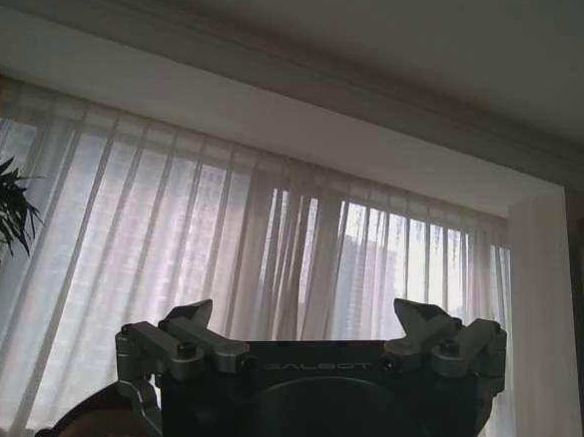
The range from the camera to the spot at pixel [535, 306] is 7.8 feet.
In the real scene, the spot at pixel [108, 233] and the spot at pixel [14, 419] are separated by 3.4 feet, point to point.
Seen from the camera, the spot at pixel [446, 36] lies at a depth of 5.6 feet.
The picture puts the spot at pixel [229, 324] at a depth of 7.9 feet.
